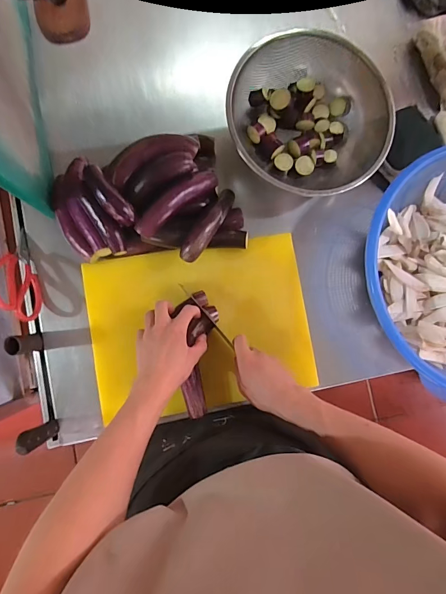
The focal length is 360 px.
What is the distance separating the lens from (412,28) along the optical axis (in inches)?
29.24

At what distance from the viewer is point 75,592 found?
0.944 ft

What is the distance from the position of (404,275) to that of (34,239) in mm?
706

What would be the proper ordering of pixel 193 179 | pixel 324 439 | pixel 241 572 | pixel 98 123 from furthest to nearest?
pixel 98 123 → pixel 193 179 → pixel 324 439 → pixel 241 572

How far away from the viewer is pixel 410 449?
0.411 meters

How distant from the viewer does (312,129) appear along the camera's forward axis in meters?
0.713

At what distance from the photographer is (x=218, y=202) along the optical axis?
654 millimetres

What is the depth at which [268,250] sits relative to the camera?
68.3cm

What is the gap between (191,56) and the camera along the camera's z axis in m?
0.730

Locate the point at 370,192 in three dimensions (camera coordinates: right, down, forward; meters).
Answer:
(0.309, -0.219, 0.753)

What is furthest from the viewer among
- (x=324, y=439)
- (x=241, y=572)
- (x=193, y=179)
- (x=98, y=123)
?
(x=98, y=123)

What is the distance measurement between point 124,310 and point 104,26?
54.9 cm

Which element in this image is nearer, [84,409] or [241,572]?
[241,572]

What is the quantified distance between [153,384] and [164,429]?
0.246 m

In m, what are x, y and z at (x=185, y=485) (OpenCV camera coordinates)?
(-0.045, 0.225, 0.429)

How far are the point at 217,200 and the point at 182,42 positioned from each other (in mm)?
348

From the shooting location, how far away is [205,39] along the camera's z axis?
732 millimetres

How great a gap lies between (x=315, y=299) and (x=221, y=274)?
0.205 metres

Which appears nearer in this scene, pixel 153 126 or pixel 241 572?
pixel 241 572

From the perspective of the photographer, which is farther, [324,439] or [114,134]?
[114,134]

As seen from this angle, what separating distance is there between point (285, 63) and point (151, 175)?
0.352m

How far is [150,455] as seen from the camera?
61.1 cm

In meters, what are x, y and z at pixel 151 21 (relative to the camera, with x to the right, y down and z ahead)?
(-0.142, -0.545, 0.712)
